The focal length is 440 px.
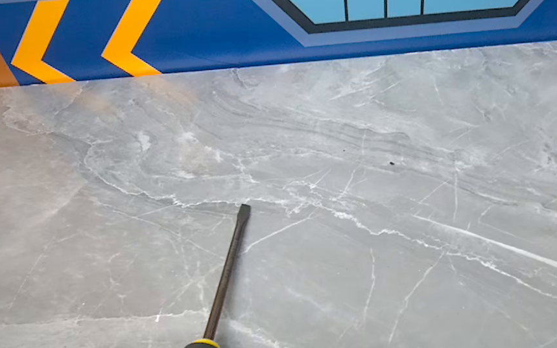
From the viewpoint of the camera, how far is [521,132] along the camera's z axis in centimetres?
28.9

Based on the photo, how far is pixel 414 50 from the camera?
0.431 metres

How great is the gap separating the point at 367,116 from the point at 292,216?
0.359 feet

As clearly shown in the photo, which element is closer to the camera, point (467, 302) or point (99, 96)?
point (467, 302)

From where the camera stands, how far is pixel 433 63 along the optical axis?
379 mm

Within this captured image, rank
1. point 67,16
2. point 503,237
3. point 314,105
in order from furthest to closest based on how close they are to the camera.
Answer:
point 67,16
point 314,105
point 503,237

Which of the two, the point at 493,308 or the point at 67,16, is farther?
the point at 67,16

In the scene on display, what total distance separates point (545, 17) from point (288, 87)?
0.259 meters

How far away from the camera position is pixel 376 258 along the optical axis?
23.2 centimetres

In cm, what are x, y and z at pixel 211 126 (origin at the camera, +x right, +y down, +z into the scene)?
(-4.7, -3.2, 36.2)

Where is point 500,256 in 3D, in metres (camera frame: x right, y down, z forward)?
(0.120, 0.041, 0.214)

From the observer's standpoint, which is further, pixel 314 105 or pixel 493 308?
pixel 314 105

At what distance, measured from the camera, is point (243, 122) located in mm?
357

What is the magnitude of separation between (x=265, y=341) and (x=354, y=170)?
0.126 metres

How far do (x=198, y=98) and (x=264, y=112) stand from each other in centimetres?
6.5

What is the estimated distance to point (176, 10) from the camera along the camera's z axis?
444mm

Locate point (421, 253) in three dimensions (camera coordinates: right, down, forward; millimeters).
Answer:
(79, 41, 228)

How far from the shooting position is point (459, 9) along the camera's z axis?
0.407 meters

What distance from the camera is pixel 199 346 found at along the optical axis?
0.196 meters

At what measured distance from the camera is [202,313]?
0.231 meters

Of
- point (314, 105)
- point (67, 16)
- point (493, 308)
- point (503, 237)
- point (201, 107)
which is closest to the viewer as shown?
point (493, 308)

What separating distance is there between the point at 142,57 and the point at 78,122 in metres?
0.101

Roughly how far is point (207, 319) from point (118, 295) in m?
0.054
